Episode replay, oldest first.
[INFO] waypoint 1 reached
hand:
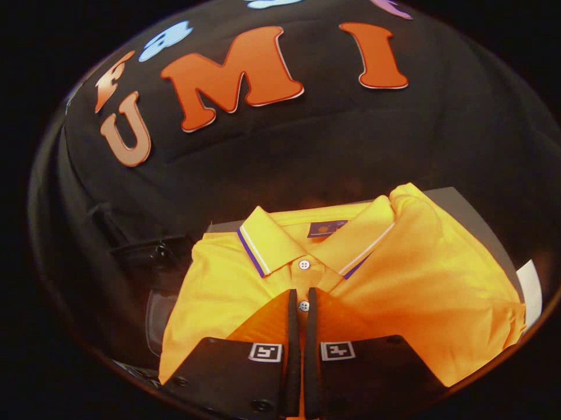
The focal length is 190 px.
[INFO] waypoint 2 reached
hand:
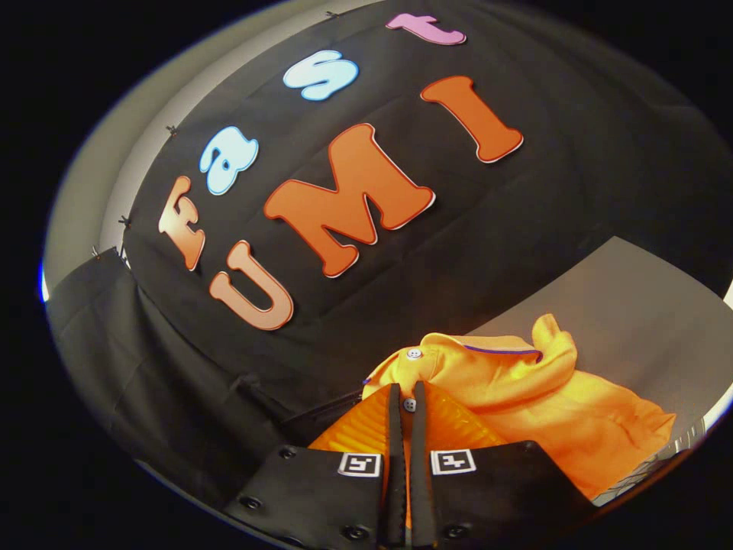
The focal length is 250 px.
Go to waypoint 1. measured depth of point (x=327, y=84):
0.383 metres
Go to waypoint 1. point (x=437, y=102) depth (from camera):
0.336 metres
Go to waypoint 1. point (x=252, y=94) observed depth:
0.415 metres
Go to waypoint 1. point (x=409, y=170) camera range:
0.517 metres
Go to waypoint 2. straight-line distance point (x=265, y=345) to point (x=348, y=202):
0.659 metres
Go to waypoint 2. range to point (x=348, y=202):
0.596 metres
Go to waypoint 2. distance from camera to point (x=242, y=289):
0.759 metres
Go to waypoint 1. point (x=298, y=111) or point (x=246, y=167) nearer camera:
point (x=298, y=111)
